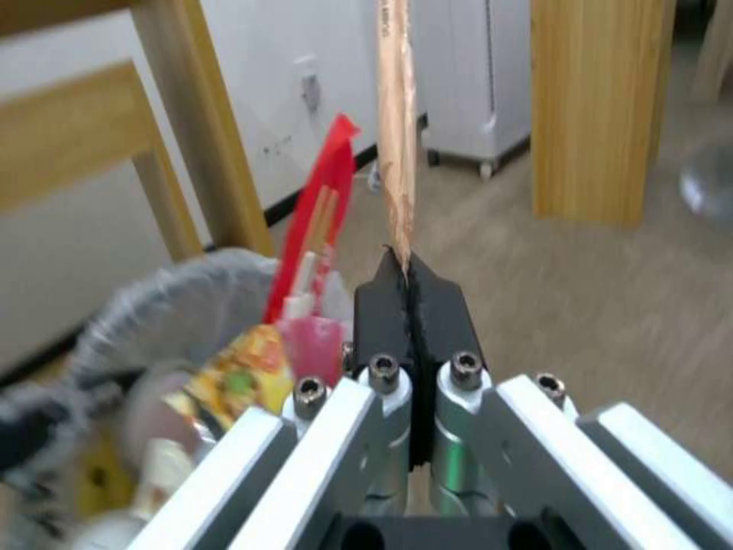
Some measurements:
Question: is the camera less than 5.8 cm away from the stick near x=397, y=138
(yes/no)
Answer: No.

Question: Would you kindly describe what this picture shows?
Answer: A gripper with black fingertips holds a long, thin, light-brown item upright, with a lined bin full of rubbish to the left and wooden furniture on a beige floor behind.

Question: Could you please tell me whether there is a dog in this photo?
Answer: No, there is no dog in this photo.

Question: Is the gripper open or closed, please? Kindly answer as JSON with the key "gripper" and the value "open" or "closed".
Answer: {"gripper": "closed"}

